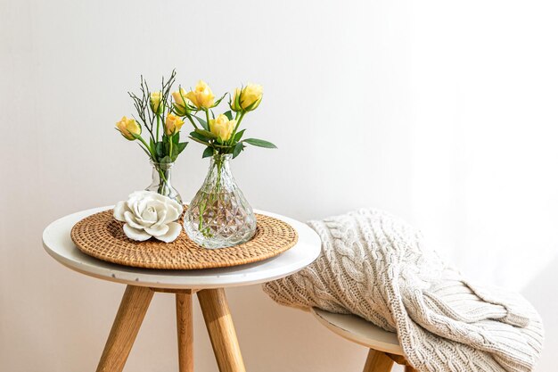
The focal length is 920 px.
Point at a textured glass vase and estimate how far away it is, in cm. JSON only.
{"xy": [219, 210], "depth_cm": 134.6}
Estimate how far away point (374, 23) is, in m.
1.70
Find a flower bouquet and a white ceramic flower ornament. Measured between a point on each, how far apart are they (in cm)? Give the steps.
Flower bouquet: at (219, 183), depth ~ 135.0 cm
White ceramic flower ornament: at (149, 217), depth ~ 134.2 cm
Offset across the image ~ 11.3 cm
Depth offset = 135.0 - 134.2 = 0.8 cm
Distance = sqrt(offset across the image**2 + depth offset**2) = sqrt(11.3**2 + 0.8**2) = 11.3 cm
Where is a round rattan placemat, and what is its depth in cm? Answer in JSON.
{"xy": [178, 251], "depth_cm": 131.4}
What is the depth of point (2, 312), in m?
1.80
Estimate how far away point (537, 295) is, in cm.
179.4
